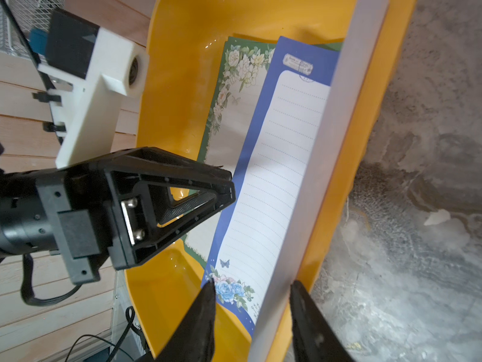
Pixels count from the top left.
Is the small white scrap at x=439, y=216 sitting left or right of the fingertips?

Looks like right.

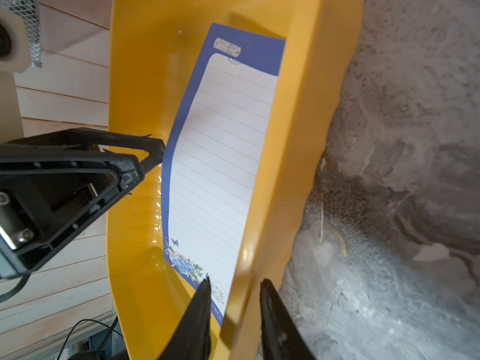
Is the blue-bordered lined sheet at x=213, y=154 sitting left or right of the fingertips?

Looks like left.

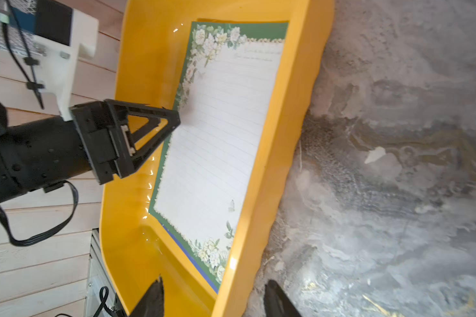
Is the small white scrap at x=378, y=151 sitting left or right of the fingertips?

Looks like right.

